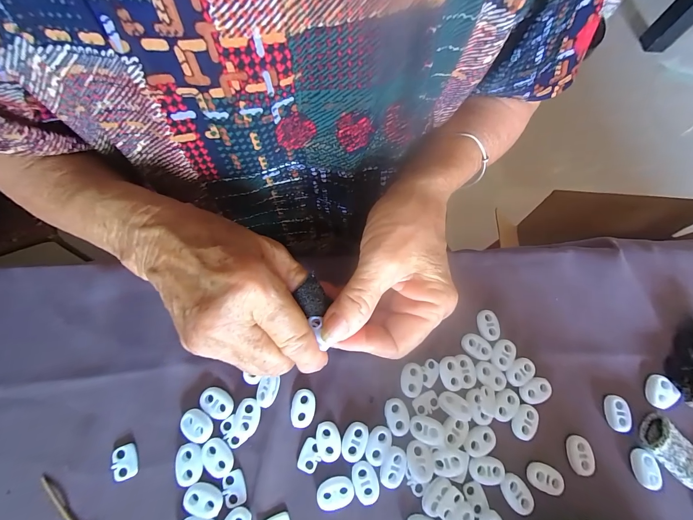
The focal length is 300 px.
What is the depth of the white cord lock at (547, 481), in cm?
19.1
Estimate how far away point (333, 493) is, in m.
0.18
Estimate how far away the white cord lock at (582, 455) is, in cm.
19.7
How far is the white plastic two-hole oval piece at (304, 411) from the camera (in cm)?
19.6
